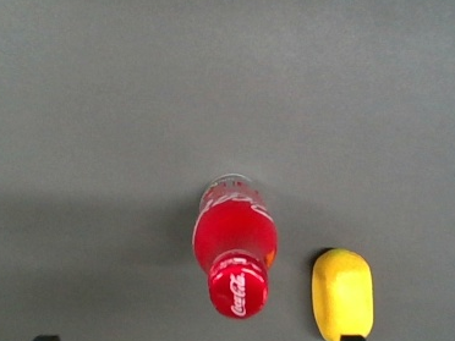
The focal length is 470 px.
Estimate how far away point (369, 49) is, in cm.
37.1
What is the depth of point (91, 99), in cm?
37.5
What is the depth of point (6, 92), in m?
0.373
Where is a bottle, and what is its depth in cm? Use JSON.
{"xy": [234, 240], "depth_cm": 24.1}
